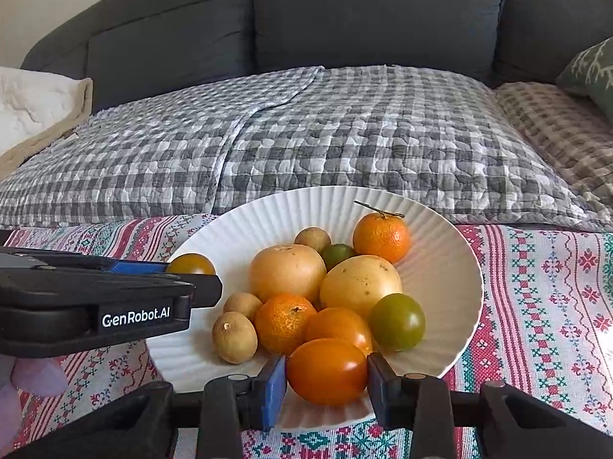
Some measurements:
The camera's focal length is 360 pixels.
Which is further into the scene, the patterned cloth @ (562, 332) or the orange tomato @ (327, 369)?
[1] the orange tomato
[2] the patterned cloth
2
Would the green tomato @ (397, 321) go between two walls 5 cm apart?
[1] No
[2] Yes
2
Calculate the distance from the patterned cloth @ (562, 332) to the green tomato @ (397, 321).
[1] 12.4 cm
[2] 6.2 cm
1
